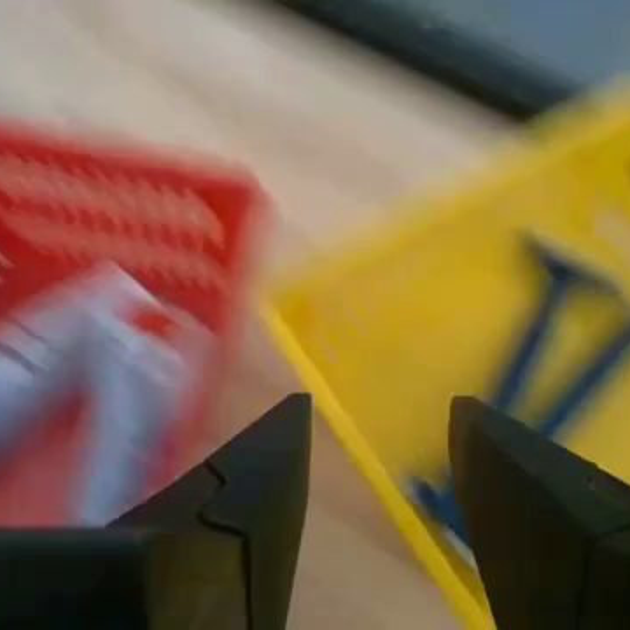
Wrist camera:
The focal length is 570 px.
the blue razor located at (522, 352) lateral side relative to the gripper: Right
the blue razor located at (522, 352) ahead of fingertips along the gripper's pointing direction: 3.6 in
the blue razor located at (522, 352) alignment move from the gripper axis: Right by 2.2 in, then down by 1.1 in
